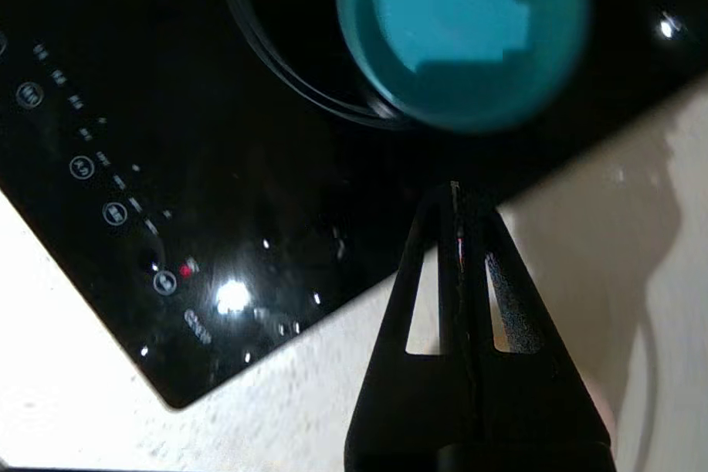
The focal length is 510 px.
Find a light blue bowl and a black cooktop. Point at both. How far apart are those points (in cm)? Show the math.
Light blue bowl: pixel (462, 27), depth ~ 27.8 cm
Black cooktop: pixel (141, 134), depth ~ 27.4 cm
Difference across the image ~ 18.6 cm
Depth difference = 27.8 - 27.4 = 0.4 cm
Straight-line distance = sqrt(difference across the image**2 + depth difference**2) = sqrt(18.6**2 + 0.4**2) = 18.6 cm
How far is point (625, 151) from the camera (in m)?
0.305
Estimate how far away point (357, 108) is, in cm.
28.5
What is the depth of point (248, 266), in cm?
29.1
